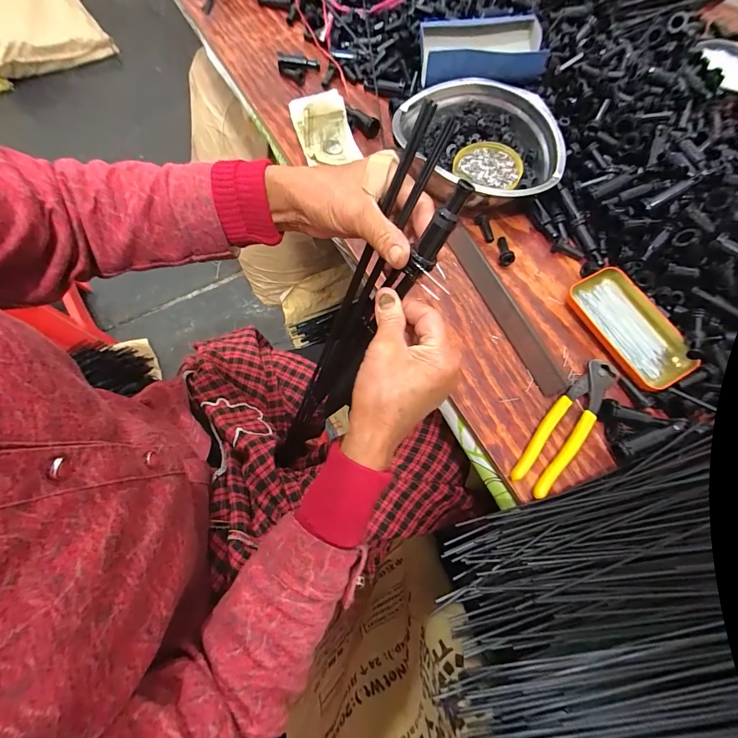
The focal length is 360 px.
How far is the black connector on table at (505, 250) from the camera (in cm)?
44.8
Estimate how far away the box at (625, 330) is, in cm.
40.9
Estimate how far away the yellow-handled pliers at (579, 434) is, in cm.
37.0
